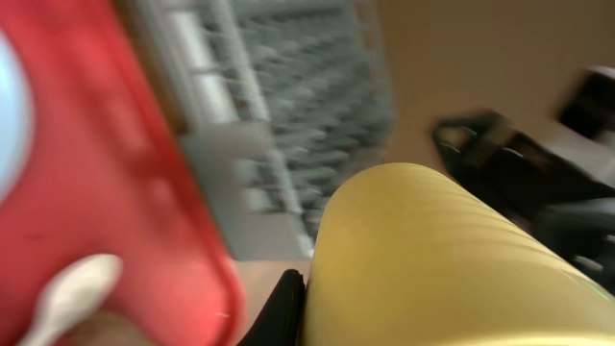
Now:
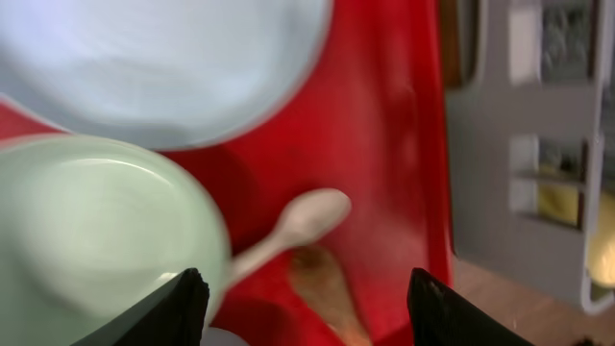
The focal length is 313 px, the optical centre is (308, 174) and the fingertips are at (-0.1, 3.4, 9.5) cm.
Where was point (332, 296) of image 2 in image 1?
out of view
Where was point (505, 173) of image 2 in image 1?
[236, 186]
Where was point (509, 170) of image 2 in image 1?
[239, 183]
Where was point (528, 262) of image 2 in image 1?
[275, 244]
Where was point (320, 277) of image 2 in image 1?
[108, 340]
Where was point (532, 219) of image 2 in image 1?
[263, 214]
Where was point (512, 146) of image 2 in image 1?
[235, 167]
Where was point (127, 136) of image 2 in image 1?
out of view
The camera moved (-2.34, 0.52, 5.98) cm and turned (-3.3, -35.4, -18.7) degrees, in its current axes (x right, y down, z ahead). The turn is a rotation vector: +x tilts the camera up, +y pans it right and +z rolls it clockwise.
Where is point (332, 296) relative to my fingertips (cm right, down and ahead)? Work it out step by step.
In image 1: out of view, so can't triangulate
Depth by eye ≈ 21.0 cm
Right of the camera = (x − centre x) × depth ÷ focal length = (332 − 308) × 21.0 ÷ 313 = 1.6 cm
Down from the camera = (y − centre y) × depth ÷ focal length = (296 − 174) × 21.0 ÷ 313 = 8.2 cm
From the fingertips = (right, down, depth) − fingertips = (1.6, 8.2, 21.0) − (-0.1, 3.4, 9.5) = (1.7, 4.8, 11.5) cm
Is that point where the fingertips would close? no
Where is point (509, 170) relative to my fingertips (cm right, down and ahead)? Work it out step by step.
In image 1: (239, 183)
Lens distortion: small
With the camera's turn undone = (239, 183) rotated by (3.3, 35.4, 18.7) degrees = (441, 174)
Shift in x = 441 − 509 = -68 px
Pixels from centre = 441 − 308 = 133 px
Depth = (focal length × move right − pixels from centre × move ahead) ÷ shift = (313 × (-2.34) − 133 × 5.98) ÷ (-68) = (-732.42 − 795.34) ÷ (-68) = -1527.76 ÷ (-68) = 22.5 cm
Right of the camera ≈ 14.6 cm
Down from the camera ≈ -0.3 cm
From the fingertips = (right, down, depth) − fingertips = (14.6, -0.3, 22.5) − (-0.1, 3.4, 9.5) = (14.7, -3.7, 13.0) cm
Is that point where the fingertips would close? no
